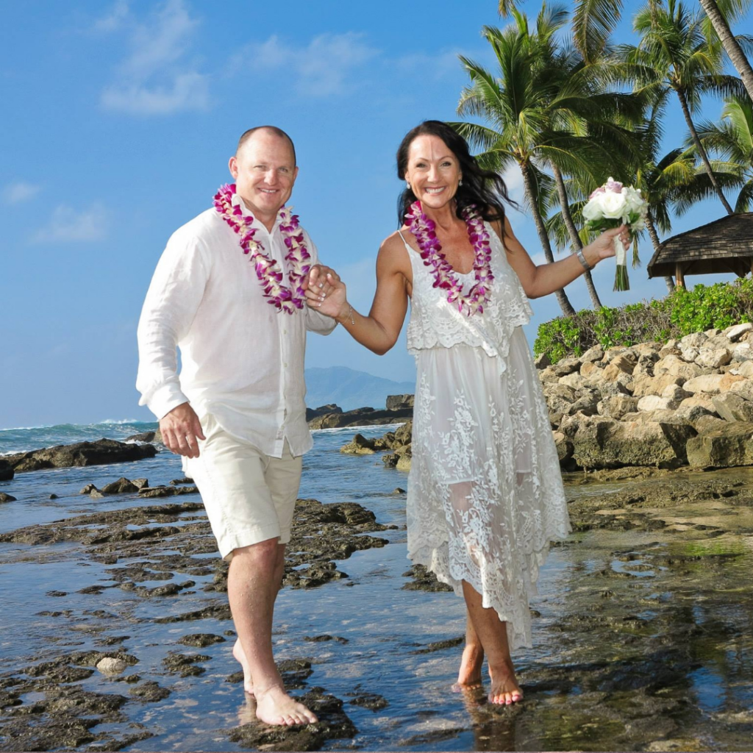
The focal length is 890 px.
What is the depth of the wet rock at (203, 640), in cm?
444.5
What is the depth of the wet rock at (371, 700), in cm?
336.9
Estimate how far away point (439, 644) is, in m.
4.078
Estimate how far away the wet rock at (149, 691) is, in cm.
364.1
